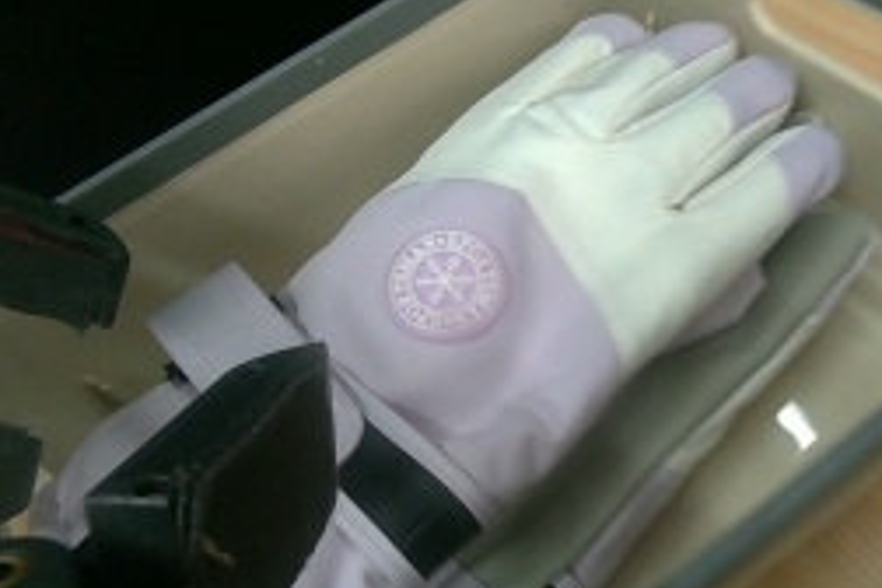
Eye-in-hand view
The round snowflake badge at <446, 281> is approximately 28 mm in width.
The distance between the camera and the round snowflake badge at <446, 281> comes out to 185 mm.
